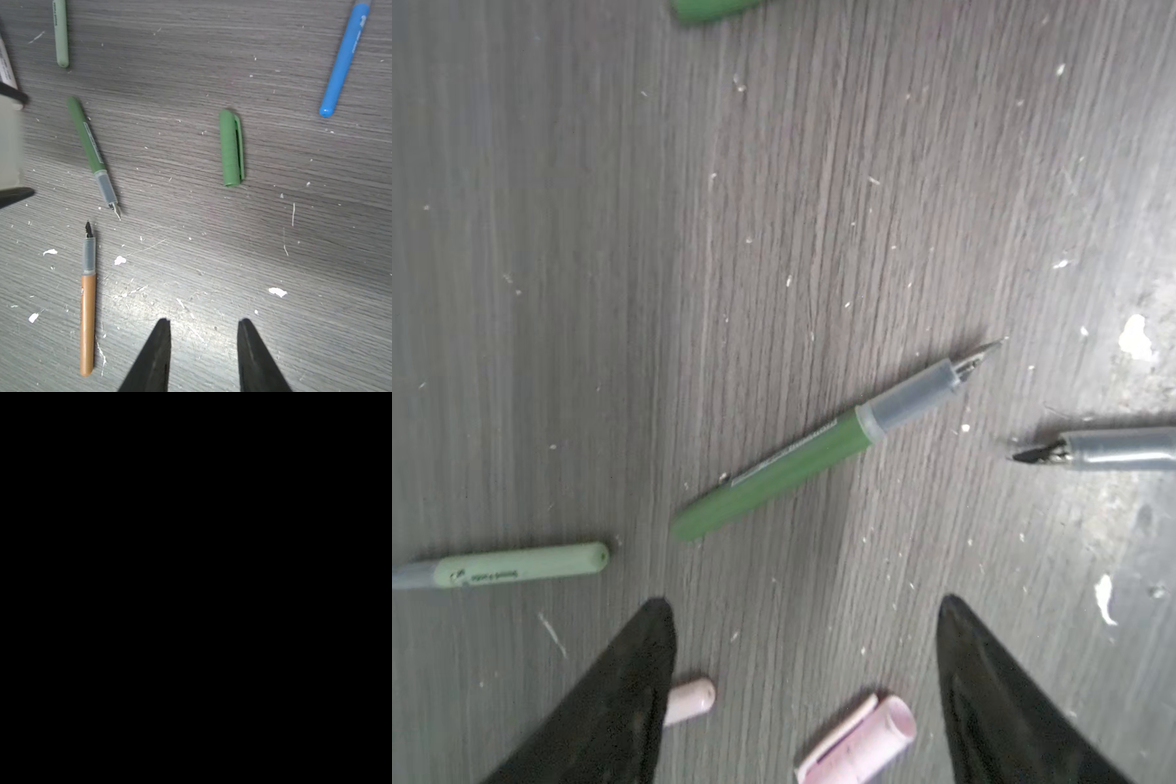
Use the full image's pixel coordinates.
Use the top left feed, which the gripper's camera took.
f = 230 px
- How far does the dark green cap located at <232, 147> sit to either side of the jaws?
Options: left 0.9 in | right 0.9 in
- right 0.9 in
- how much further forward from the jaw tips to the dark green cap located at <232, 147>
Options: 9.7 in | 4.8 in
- 4.8 in
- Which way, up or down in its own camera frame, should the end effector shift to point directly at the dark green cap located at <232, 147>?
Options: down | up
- up
